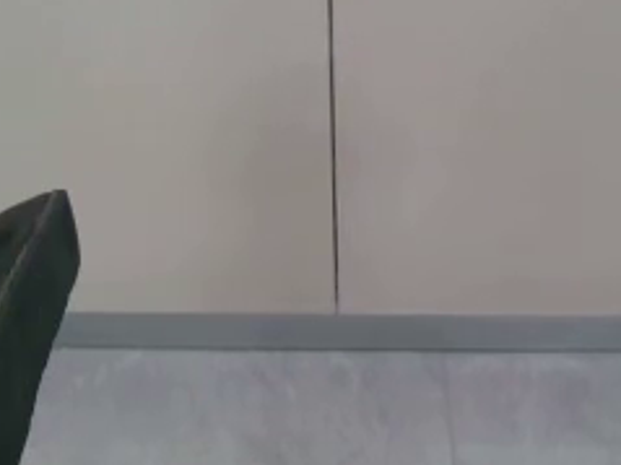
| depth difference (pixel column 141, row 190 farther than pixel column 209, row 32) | 11.3 cm |
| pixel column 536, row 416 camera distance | 96.9 cm |
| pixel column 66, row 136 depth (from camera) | 80.8 cm |
